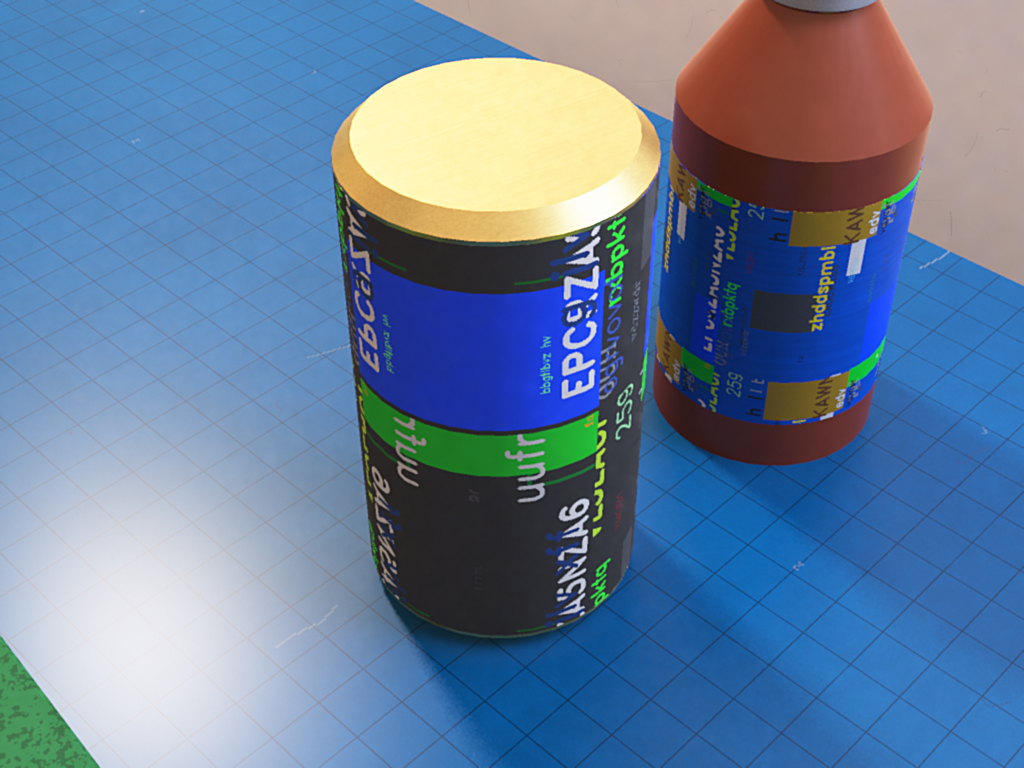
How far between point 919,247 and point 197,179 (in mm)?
243

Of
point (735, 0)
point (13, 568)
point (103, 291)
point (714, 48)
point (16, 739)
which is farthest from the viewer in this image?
point (735, 0)

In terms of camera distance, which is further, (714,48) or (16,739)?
(714,48)

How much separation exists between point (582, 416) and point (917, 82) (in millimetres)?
118

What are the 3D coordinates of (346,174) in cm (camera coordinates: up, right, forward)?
(4.1, -3.2, 28.0)

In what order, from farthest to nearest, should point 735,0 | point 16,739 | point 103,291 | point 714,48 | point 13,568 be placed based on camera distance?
point 735,0 > point 103,291 > point 13,568 > point 714,48 > point 16,739

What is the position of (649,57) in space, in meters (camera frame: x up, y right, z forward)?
(0.164, 0.069, 0.724)

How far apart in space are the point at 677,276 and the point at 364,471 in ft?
0.316

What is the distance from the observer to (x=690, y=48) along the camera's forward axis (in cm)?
70.1

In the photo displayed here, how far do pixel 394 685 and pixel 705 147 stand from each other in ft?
0.476

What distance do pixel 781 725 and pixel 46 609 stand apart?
17.8 cm

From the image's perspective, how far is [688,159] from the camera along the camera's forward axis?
34.7cm

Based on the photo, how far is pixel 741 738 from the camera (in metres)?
0.323

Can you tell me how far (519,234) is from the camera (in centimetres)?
26.6

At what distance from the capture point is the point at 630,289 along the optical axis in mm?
290

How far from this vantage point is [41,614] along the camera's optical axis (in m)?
0.352

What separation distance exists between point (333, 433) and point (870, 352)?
5.76 inches

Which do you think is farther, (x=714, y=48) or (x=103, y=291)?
(x=103, y=291)

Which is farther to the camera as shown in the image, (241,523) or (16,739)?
(241,523)

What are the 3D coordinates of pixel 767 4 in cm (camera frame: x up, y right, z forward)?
(8.6, 5.8, 32.8)

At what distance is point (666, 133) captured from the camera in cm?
51.8

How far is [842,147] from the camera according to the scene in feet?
1.070

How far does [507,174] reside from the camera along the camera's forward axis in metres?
0.275
